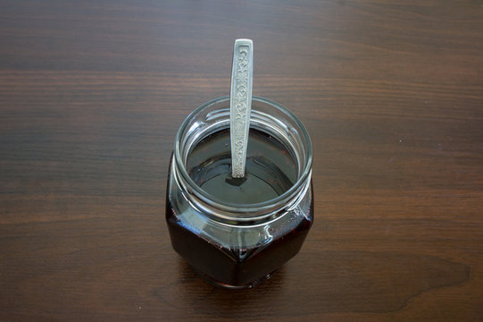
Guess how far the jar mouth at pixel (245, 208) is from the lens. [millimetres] 320 millimeters
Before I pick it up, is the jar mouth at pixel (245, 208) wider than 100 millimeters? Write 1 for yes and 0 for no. 0
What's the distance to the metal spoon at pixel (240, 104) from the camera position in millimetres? 333 millimeters
